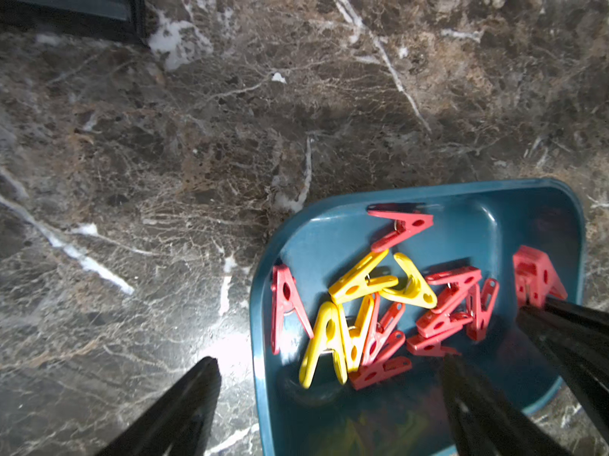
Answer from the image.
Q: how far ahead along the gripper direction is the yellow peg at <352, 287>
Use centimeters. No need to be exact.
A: 9 centimeters from the fingertips.
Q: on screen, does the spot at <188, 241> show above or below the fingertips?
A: In the shot, the spot at <188, 241> is above the fingertips.
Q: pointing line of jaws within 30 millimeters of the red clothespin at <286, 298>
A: No.
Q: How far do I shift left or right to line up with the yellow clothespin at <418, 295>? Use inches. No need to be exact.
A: 3 inches to the right.
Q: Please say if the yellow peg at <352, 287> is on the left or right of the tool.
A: Right!
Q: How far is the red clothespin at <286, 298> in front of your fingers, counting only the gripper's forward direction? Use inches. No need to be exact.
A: Roughly 3 inches ahead of the tips.
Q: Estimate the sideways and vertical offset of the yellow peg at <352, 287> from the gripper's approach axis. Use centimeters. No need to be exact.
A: Move the gripper 2 centimeters to the right and 4 centimeters down.
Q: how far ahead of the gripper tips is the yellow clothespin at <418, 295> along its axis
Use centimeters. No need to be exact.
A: I'd say 10 centimeters.
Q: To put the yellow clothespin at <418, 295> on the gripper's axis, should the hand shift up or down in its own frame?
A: Move the gripper down.
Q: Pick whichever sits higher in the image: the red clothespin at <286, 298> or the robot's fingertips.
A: In the image, the red clothespin at <286, 298> appears higher than the robot's fingertips.
